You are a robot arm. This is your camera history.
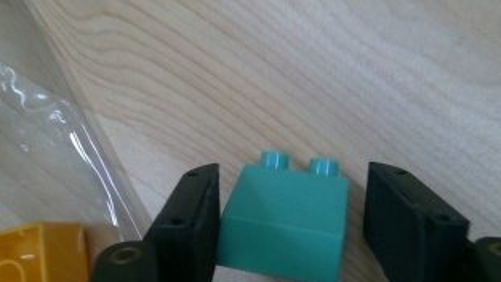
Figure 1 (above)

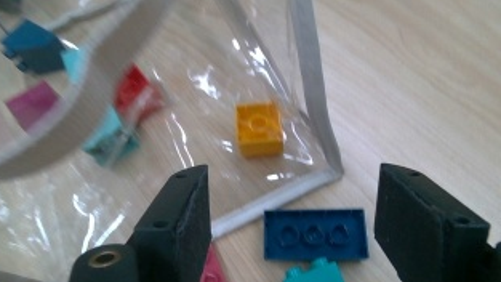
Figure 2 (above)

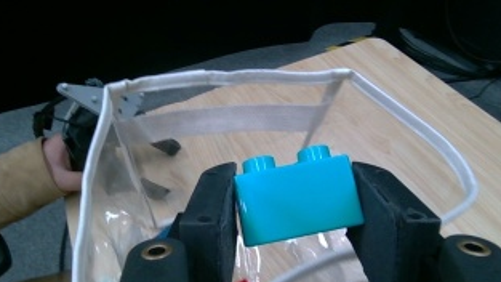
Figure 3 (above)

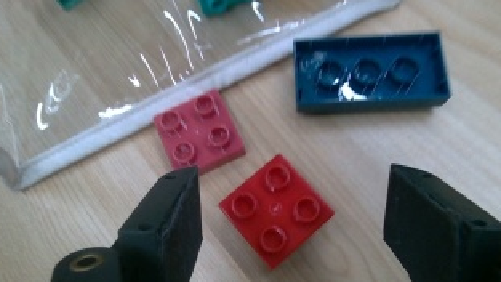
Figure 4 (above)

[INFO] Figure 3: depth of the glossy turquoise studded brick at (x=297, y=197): 0.091 meters.
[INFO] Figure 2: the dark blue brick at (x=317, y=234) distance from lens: 0.220 meters.
